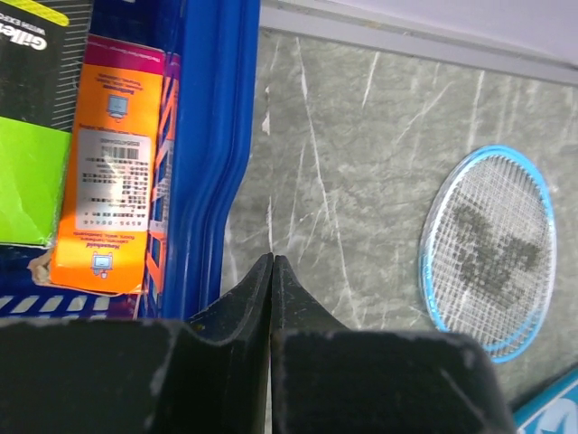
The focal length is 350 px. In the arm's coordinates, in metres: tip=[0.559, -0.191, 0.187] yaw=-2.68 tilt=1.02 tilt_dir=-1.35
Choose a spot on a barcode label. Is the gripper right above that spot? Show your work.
Barcode label: pixel (108, 181)
Spot straight below the gripper: (211, 256)
Offset right in the picture ≈ -0.075 m
Offset up in the picture ≈ 0.044 m
Picture right, in the arm's axes = (cos(yaw), sin(yaw)) = (cos(-2.68), sin(-2.68)) = (-0.895, -0.445)
Picture up, in the arm's axes = (-sin(yaw), cos(yaw)) = (0.445, -0.895)
Move = offset right × picture right + offset up × picture up = -0.075 × (-0.895, -0.445) + 0.044 × (0.445, -0.895) = (0.087, -0.006) m
New position = tip + move = (0.559, -0.191) + (0.087, -0.006) = (0.646, -0.197) m
Distance to move = √(0.087² + (-0.006)²) = 0.087 m
Lined up (within 0.02 m)? 0.087 ≥ 0.02, so no
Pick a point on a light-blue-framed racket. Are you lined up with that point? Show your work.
Light-blue-framed racket: pixel (488, 253)
Spot straight below the gripper: (211, 256)
Offset right in the picture ≈ 0.309 m
Offset up in the picture ≈ 0.005 m
Picture right, in the arm's axes = (cos(yaw), sin(yaw)) = (cos(-2.68), sin(-2.68)) = (-0.895, -0.445)
Picture up, in the arm's axes = (-sin(yaw), cos(yaw)) = (0.445, -0.895)
Move = offset right × picture right + offset up × picture up = 0.309 × (-0.895, -0.445) + 0.005 × (0.445, -0.895) = (-0.274, -0.142) m
New position = tip + move = (0.559, -0.191) + (-0.274, -0.142) = (0.285, -0.333) m
Distance to move = √((-0.274)² + (-0.142)²) = 0.309 m
Lined up (within 0.02 m)? 0.309 ≥ 0.02, so no
